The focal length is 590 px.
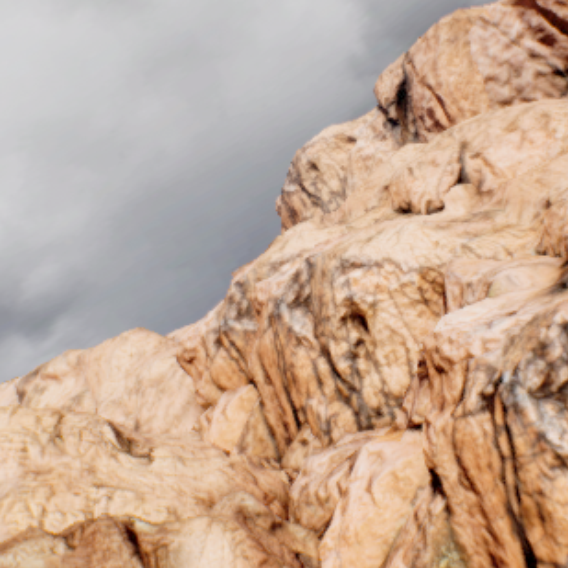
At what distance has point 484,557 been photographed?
23182mm

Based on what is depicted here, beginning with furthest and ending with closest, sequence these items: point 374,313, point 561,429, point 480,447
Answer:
1. point 374,313
2. point 480,447
3. point 561,429

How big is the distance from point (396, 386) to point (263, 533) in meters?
14.7

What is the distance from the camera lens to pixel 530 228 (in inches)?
1539

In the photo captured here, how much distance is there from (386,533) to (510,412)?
10538mm

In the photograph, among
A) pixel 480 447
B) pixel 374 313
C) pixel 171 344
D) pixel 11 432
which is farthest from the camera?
pixel 171 344

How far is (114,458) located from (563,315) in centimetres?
2329

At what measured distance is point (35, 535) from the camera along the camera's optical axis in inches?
937

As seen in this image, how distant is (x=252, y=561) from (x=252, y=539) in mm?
1072

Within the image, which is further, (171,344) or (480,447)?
(171,344)

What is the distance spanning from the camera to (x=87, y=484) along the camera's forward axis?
1246 inches

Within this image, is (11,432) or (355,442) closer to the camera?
(11,432)

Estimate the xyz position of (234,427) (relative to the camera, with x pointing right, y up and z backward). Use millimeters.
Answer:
(-4336, -12990, -58814)

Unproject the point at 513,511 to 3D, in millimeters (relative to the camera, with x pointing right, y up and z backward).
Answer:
(8016, -7684, -21020)

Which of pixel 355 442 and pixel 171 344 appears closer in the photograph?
pixel 355 442

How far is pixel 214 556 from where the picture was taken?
84.7 ft

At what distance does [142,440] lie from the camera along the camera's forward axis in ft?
115

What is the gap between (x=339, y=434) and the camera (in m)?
42.2

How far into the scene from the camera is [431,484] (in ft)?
87.6

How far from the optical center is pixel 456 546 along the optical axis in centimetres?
2444

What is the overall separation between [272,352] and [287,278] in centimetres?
675

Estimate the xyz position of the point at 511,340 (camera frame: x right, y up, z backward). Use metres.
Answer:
(9.12, -2.15, -23.20)

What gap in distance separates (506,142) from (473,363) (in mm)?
34147
